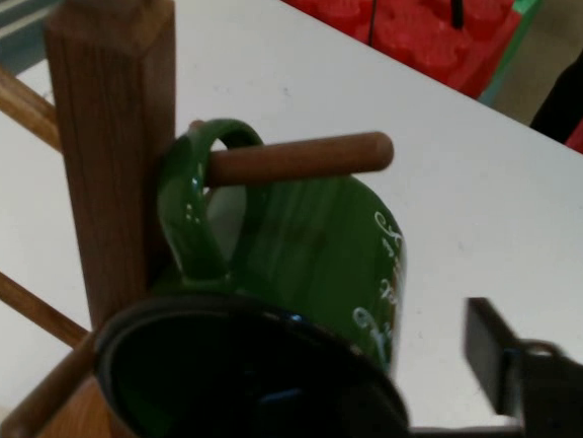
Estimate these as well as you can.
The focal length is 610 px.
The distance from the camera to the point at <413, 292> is 50.3 cm.
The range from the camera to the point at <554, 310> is 51.4 cm.
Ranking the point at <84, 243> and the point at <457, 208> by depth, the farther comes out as the point at <457, 208>.
